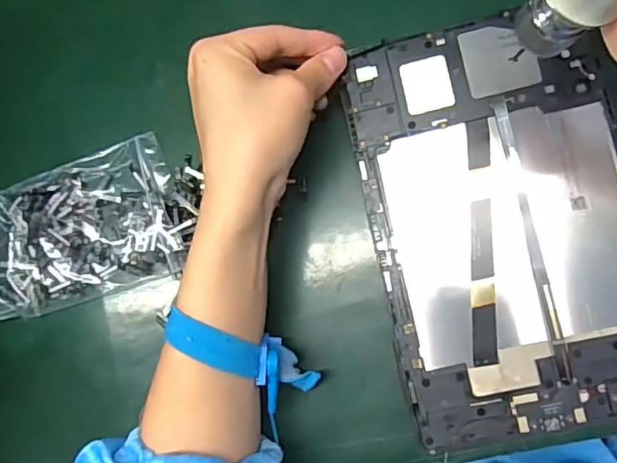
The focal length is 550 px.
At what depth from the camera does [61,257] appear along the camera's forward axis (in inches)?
15.35

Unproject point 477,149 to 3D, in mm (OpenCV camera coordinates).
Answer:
(100, -49, 322)

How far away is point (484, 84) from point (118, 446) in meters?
0.295

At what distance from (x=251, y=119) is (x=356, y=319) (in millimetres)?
147

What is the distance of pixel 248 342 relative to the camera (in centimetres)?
31.2

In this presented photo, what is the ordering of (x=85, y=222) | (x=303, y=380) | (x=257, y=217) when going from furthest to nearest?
(x=85, y=222) > (x=303, y=380) > (x=257, y=217)

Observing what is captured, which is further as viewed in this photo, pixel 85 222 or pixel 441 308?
pixel 85 222

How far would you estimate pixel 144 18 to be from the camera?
16.29 inches

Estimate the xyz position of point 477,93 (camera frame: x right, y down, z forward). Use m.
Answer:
(0.101, -0.082, 0.324)

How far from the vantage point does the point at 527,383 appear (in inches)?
12.00

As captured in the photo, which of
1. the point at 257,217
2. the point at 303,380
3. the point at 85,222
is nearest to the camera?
the point at 257,217

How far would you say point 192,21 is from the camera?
40.1cm

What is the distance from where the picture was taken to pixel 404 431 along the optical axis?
346mm

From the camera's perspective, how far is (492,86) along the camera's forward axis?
1.056ft

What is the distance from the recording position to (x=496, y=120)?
321 millimetres

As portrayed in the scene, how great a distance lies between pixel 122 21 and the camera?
0.419 m

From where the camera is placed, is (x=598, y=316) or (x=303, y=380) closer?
(x=598, y=316)

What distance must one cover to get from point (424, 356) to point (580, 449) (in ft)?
0.546

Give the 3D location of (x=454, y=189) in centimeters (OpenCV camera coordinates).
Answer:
(8.8, -2.5, 32.5)

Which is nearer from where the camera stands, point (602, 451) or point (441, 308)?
point (441, 308)

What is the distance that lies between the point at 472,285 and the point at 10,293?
309 millimetres

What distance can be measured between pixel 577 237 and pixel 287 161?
0.169m

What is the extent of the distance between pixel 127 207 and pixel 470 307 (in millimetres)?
238
